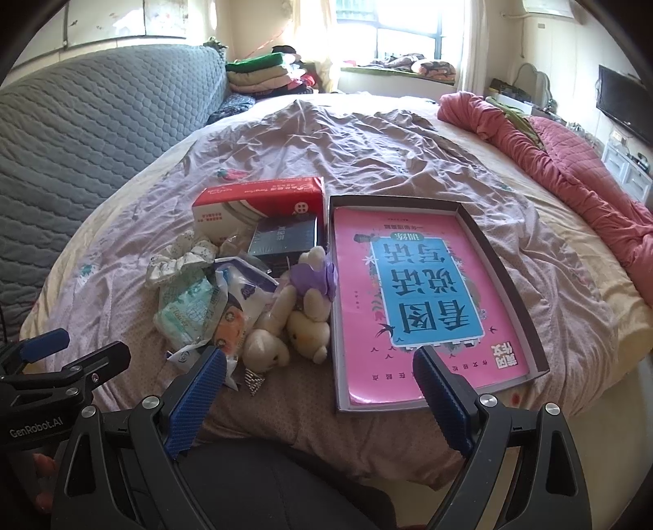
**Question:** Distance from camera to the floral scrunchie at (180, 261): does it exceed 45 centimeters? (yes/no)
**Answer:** no

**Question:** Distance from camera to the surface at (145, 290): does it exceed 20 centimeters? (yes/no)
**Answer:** yes

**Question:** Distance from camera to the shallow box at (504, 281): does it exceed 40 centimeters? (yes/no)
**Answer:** no

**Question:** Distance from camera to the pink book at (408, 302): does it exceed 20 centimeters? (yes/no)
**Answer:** yes

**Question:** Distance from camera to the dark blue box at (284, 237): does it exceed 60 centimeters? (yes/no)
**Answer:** no

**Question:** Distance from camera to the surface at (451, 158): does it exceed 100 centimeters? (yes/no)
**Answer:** no

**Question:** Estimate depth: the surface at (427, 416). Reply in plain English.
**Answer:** That's 19.5 centimeters.

